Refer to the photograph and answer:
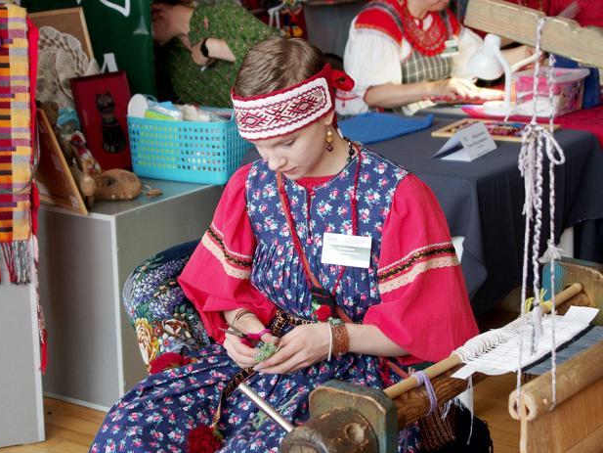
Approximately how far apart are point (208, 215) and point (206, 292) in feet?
3.81

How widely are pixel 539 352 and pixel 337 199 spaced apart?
60 centimetres

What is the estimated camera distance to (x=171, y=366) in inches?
79.5

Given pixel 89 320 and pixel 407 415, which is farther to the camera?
pixel 89 320

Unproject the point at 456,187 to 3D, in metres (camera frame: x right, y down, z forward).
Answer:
(0.42, -0.10, 2.71)

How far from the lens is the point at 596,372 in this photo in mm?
1448

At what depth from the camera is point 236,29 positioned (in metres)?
3.61

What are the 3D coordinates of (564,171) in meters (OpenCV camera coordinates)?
(0.81, -0.17, 3.12)

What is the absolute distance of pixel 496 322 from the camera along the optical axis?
3.80 m

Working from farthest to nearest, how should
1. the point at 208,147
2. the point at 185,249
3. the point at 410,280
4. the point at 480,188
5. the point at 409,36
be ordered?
the point at 409,36
the point at 208,147
the point at 480,188
the point at 185,249
the point at 410,280

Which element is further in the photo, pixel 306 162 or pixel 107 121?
pixel 107 121

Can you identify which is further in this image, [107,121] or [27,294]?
[107,121]

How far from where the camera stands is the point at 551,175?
1394 mm

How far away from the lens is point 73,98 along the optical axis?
3268 mm

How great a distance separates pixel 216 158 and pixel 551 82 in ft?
6.39

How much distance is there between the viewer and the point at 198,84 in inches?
149

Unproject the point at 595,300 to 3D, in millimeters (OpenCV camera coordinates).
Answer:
(536, 135, 1845)

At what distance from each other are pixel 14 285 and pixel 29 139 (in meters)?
0.43

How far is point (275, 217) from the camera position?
2.03 meters

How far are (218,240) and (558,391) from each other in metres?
0.91

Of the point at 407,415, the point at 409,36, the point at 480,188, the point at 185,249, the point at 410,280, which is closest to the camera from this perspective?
the point at 407,415

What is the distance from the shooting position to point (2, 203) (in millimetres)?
2670

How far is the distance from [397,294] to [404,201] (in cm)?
17
